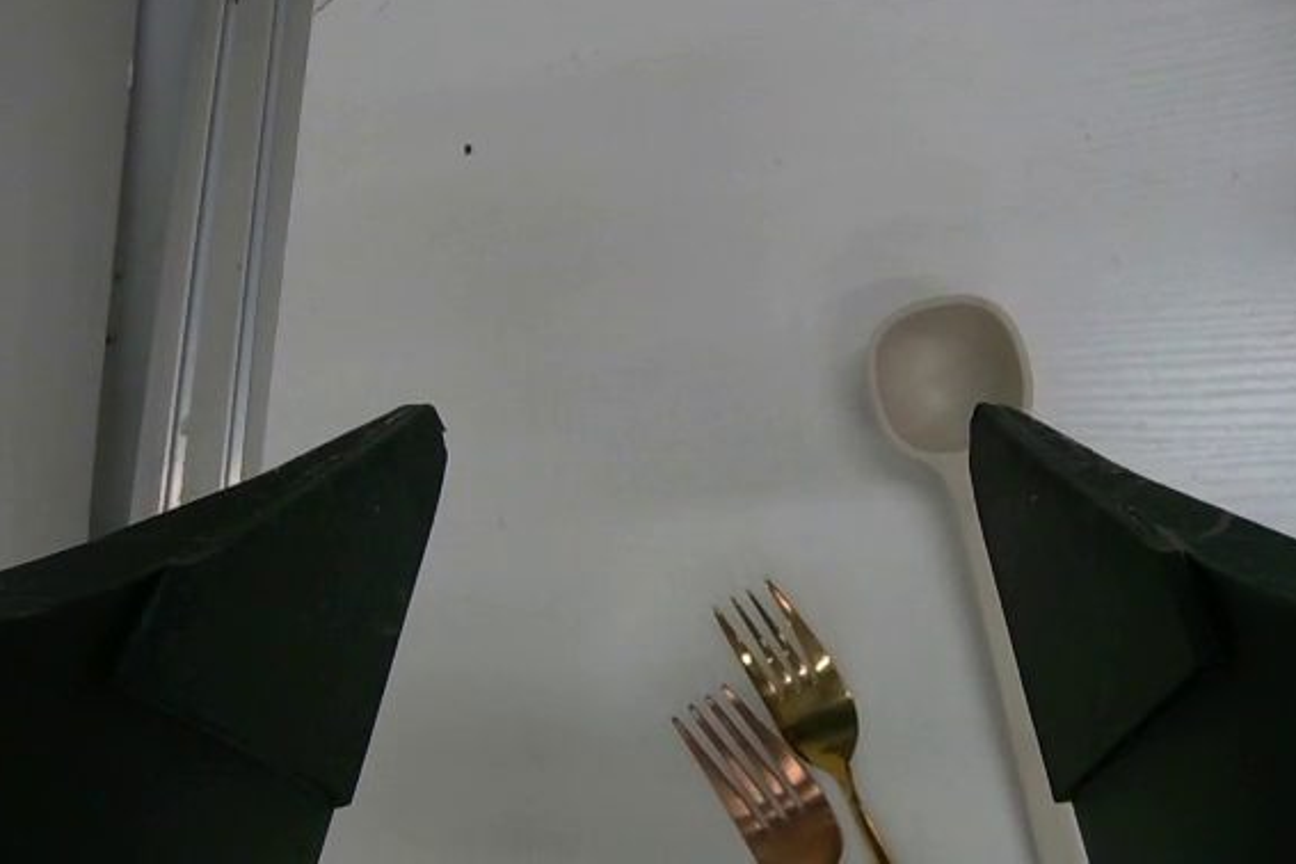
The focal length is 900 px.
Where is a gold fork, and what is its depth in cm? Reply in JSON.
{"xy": [805, 693], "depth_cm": 25.9}
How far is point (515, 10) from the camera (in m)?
0.36
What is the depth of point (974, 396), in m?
0.26
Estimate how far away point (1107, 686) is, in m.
0.10
